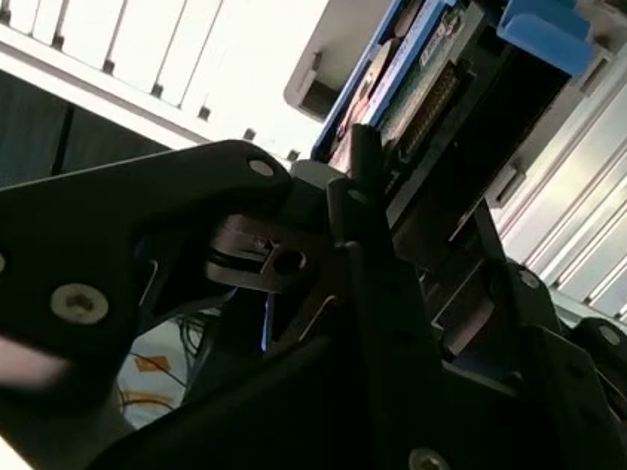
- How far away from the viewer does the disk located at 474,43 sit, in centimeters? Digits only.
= 12.4
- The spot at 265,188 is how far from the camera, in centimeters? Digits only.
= 10.8
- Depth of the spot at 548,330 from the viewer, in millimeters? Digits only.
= 100
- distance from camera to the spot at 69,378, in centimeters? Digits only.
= 6.9
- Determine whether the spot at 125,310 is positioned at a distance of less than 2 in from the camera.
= No
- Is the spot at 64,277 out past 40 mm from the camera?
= Yes
